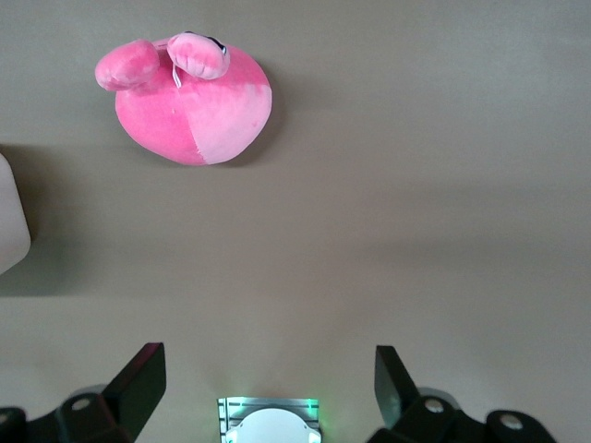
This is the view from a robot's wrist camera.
How far is the toy at 194,94 beyond where the jaws currently end, along the gripper axis?
A: 439 millimeters B: 861 millimeters C: 224 millimeters
Answer:
C
How far above or below the gripper's pointing line is the toy at 194,94 in the wrist camera image?
A: 167 millimeters down B: 167 millimeters up
Answer:
B
Left of the end effector or right of it, where's the toy at 194,94?
A: left B: right
Answer:
A
